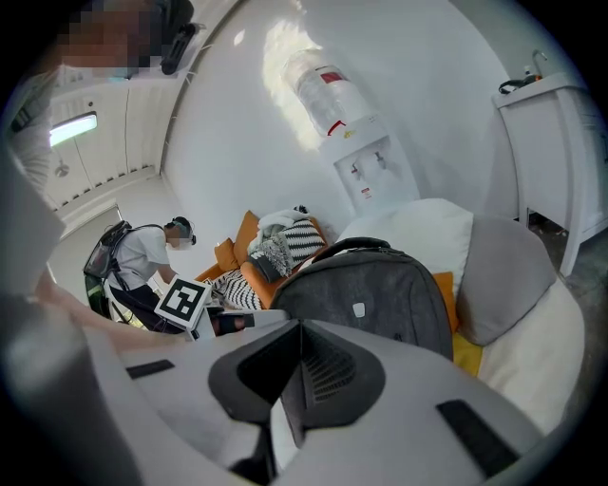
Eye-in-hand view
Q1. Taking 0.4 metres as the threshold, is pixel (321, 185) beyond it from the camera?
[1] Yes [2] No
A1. [1] Yes

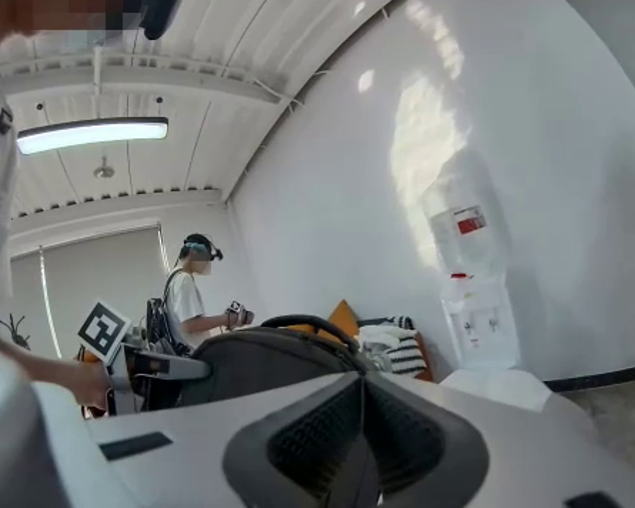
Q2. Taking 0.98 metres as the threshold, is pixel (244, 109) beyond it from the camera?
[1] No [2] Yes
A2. [2] Yes

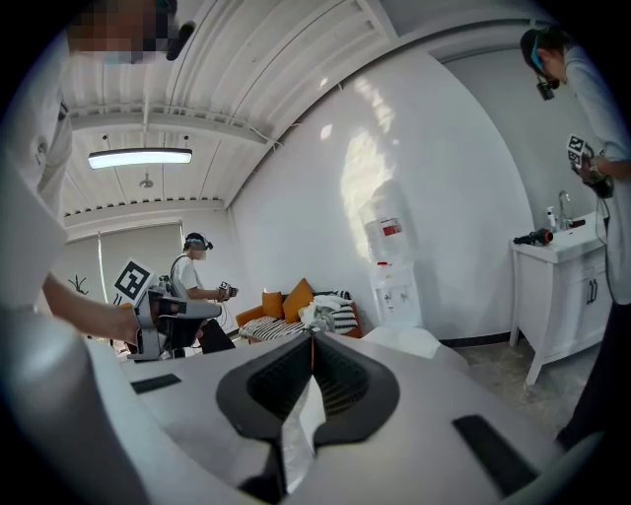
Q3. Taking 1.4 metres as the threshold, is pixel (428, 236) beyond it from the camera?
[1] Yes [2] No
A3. [2] No

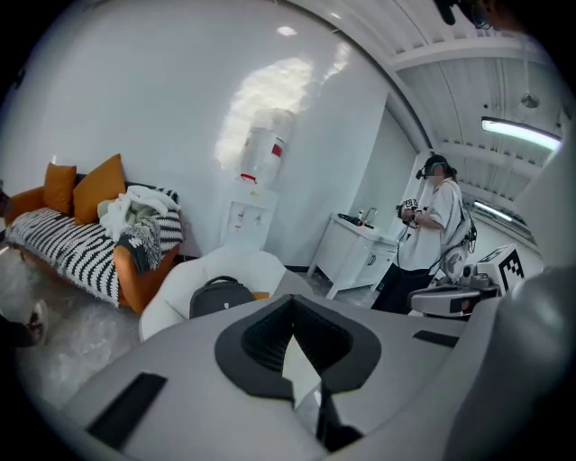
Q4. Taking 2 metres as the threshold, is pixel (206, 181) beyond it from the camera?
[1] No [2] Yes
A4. [1] No

